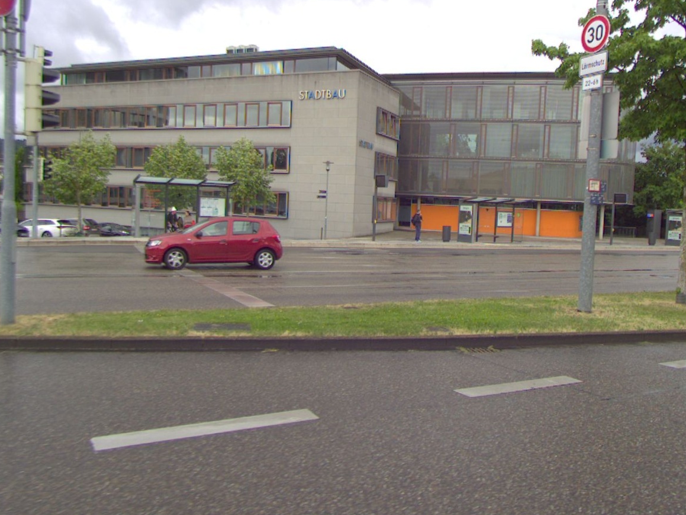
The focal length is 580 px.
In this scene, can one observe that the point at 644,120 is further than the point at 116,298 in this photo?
Yes

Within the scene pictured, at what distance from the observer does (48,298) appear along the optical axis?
32.0 ft

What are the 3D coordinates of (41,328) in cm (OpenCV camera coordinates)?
(-350, 78, 692)

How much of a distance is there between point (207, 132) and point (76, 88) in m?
14.6

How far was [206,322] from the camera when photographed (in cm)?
768

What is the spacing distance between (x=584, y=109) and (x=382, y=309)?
4.88 meters

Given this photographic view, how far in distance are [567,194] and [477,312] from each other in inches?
1768

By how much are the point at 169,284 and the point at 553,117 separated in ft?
146

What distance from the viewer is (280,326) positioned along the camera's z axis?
24.8 feet

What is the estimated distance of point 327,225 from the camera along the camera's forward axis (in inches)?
1639

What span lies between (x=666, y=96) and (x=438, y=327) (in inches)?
284

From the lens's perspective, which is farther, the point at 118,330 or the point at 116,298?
the point at 116,298

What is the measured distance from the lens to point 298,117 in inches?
1660

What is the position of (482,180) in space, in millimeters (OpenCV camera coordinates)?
(12363, -6569, 51020)

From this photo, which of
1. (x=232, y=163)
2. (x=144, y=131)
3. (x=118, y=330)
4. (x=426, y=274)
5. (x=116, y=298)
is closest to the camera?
(x=118, y=330)

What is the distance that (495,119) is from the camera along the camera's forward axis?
50.3 m

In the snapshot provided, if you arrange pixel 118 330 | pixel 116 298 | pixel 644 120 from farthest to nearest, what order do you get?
pixel 644 120, pixel 116 298, pixel 118 330

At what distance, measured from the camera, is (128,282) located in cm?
1242

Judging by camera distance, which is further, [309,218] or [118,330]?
[309,218]

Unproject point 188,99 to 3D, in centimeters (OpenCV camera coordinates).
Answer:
(-1217, -1194, 4601)

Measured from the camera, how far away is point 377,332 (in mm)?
7282

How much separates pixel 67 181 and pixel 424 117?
3157 centimetres

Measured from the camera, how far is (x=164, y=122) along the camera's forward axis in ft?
155
